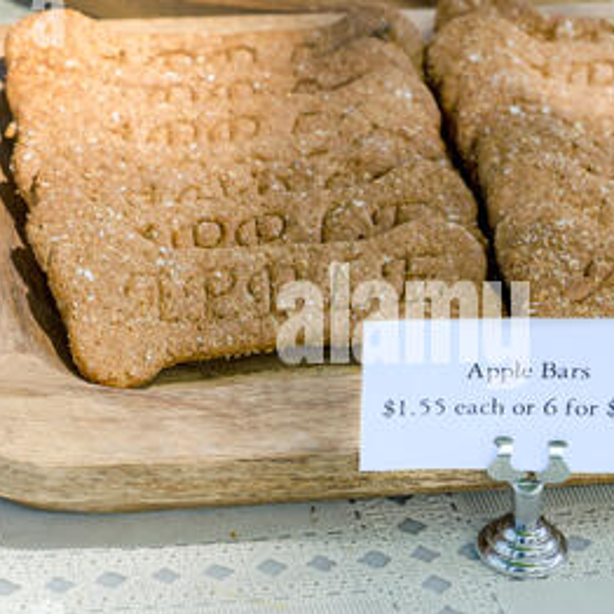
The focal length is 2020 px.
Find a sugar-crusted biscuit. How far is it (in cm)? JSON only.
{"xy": [223, 179], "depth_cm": 63.4}
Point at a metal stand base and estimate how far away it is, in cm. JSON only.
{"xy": [526, 519], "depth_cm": 56.2}
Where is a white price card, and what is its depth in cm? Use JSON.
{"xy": [523, 392], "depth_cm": 52.8}
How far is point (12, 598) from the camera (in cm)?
54.7
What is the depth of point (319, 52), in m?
0.71
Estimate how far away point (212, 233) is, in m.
0.62
